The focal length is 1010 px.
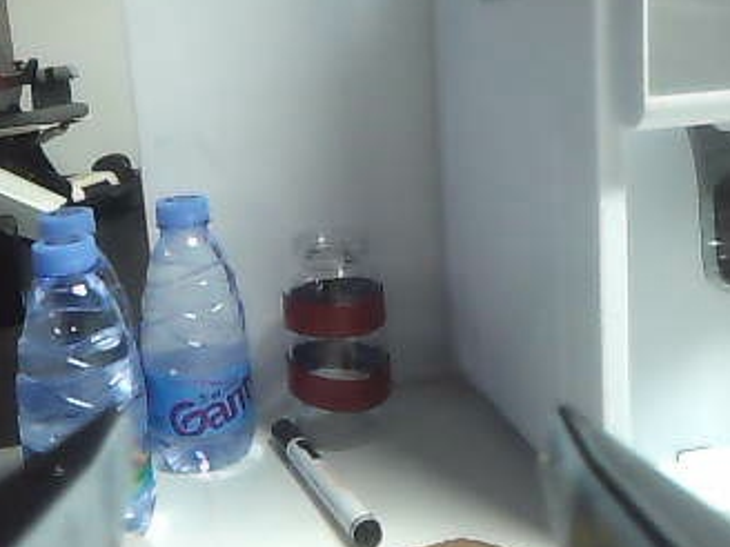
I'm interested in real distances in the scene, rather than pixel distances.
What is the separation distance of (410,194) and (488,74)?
0.138 metres

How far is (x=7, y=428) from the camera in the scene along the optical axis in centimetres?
264.5

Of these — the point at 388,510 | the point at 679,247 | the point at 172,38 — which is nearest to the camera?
the point at 679,247

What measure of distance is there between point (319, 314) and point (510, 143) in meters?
0.163

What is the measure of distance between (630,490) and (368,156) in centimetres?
61.2

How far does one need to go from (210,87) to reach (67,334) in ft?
0.695

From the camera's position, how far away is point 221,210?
0.685 m

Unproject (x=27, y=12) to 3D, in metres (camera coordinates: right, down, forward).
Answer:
(-1.673, -1.296, 4.885)

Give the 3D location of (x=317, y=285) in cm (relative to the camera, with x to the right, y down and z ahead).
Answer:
(-3.1, 0.8, 65.1)

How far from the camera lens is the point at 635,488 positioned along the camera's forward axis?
8.9 centimetres

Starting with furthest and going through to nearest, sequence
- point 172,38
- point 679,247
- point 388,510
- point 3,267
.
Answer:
point 3,267 → point 172,38 → point 388,510 → point 679,247

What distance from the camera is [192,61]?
656 mm

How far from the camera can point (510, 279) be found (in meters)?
0.600

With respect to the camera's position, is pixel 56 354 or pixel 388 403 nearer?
pixel 56 354

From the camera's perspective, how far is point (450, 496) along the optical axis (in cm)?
58.0

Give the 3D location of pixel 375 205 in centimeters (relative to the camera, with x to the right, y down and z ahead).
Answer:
(0.7, -4.7, 70.2)

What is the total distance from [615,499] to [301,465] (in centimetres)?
53.4

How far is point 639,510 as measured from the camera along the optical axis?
0.087 m

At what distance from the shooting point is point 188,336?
24.19 inches

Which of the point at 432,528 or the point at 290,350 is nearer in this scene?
the point at 432,528

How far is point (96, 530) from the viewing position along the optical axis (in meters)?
0.082

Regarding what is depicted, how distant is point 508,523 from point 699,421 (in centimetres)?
11.3

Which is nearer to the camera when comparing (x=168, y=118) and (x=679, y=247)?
(x=679, y=247)
